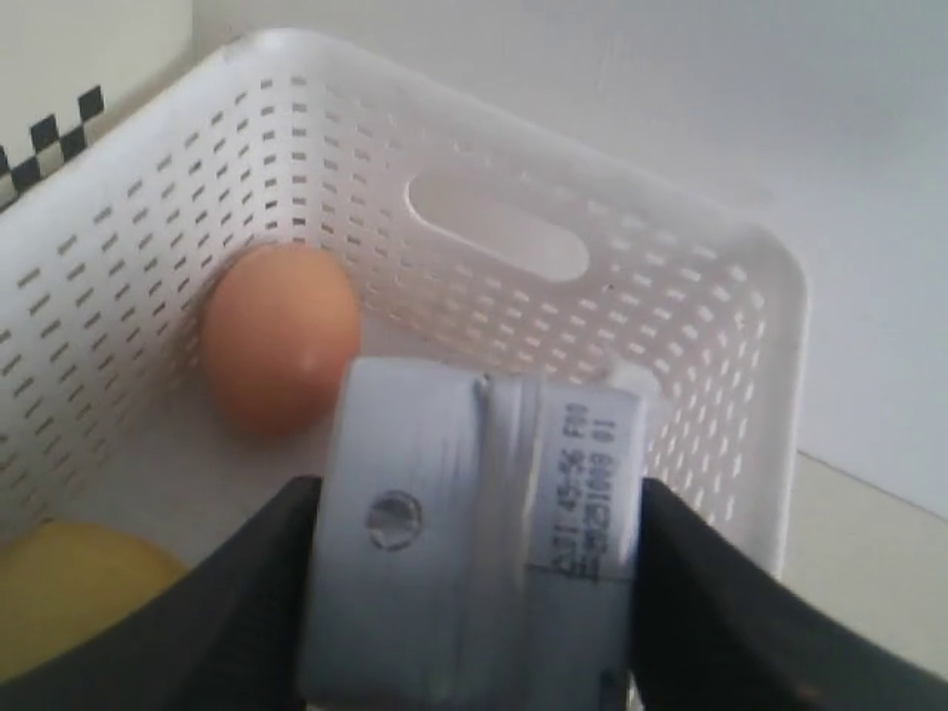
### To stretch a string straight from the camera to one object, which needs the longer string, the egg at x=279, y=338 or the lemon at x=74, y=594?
the egg

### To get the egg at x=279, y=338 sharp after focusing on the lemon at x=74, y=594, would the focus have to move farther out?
yes

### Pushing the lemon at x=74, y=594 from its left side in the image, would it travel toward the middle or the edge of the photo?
the middle

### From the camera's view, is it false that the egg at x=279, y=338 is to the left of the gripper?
no

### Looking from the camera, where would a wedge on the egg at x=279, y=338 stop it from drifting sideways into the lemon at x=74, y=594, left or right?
left

